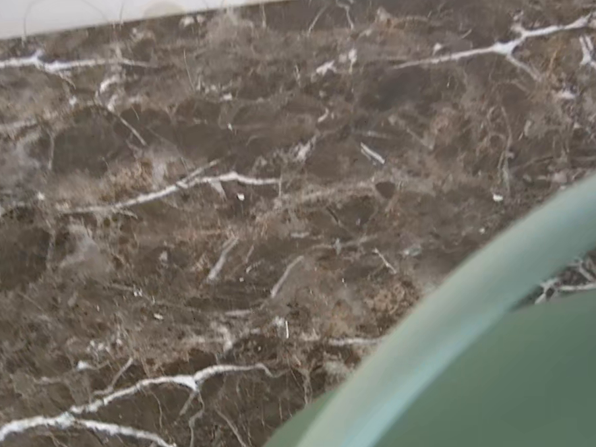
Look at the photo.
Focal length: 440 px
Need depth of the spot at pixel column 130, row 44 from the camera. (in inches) 18.6 in from the camera.
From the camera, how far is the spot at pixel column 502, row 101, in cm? 43.9 cm from the camera.
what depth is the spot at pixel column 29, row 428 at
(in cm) The spot at pixel column 29, row 428 sits about 29.3 cm away.
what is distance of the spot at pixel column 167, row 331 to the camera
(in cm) Close to 33.2 cm.
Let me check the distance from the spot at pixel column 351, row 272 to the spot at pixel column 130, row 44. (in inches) Estimated: 12.8 in.
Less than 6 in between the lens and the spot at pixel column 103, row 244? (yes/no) No.
